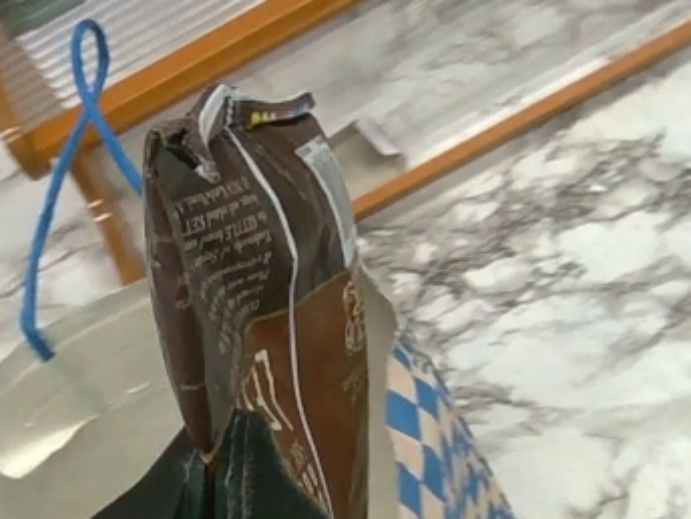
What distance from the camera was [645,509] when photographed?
0.417m

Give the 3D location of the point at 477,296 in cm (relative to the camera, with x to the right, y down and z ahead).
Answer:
(7.9, 2.3, 48.9)

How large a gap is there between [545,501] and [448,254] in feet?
0.527

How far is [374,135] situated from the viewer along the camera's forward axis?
0.529m

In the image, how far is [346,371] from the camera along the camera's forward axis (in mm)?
176

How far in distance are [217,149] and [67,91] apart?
31.9 centimetres

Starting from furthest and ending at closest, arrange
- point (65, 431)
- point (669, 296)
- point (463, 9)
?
point (463, 9)
point (669, 296)
point (65, 431)

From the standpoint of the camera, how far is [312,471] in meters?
0.163

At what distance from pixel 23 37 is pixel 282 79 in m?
0.204

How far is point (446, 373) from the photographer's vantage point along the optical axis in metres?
0.470

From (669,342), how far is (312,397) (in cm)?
34.5

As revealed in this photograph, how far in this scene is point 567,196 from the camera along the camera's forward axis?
1.675 feet

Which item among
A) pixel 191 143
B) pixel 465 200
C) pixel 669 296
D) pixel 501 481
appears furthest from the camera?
pixel 465 200

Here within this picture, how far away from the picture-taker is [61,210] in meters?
0.579

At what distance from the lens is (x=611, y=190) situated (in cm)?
50.7

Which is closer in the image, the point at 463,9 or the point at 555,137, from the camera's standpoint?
the point at 555,137

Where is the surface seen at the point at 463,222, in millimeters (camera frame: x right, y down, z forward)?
(73, -23, 515)

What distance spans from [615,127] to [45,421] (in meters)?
0.391

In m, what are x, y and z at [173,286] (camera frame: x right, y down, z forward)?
(-0.029, 0.005, 0.130)

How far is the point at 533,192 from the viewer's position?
51.6 cm

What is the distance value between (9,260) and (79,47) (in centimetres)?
20.7

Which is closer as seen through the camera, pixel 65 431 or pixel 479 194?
pixel 65 431

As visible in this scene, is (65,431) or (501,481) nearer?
(65,431)
